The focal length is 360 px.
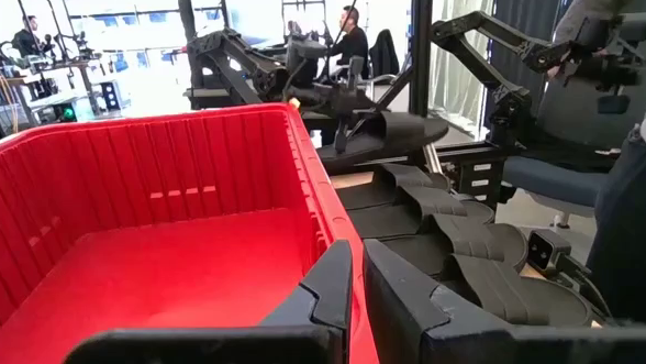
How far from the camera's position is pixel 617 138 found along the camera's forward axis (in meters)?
1.53

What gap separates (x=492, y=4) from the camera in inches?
129.91

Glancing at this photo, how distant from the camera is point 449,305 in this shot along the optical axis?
0.214 feet

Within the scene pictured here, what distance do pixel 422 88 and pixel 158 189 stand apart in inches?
23.47

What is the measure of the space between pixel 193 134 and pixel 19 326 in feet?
1.19

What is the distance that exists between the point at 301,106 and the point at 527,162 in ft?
4.21

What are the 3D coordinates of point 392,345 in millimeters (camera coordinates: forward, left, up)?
(75, -15, -35)

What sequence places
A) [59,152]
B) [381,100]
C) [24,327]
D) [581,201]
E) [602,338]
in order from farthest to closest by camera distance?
[581,201], [381,100], [59,152], [24,327], [602,338]

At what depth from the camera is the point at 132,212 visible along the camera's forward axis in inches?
25.82

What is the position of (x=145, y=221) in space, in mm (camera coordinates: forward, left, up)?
(665, 335, -75)

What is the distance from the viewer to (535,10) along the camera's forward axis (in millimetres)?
2874

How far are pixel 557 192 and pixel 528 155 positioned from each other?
24.0 cm

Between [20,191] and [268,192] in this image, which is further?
[268,192]

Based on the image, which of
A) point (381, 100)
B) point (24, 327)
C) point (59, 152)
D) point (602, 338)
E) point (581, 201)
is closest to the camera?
point (602, 338)

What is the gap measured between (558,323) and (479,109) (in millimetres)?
3719

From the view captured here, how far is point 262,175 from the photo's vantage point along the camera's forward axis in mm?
676

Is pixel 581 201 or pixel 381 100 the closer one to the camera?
pixel 381 100

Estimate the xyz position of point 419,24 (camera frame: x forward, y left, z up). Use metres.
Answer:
(0.764, -0.205, 0.336)

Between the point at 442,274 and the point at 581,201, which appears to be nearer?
the point at 442,274

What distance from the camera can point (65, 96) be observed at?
4.18 metres

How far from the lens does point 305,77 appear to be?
669 mm

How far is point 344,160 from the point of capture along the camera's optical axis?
782mm

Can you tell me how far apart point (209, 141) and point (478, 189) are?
66.3 centimetres
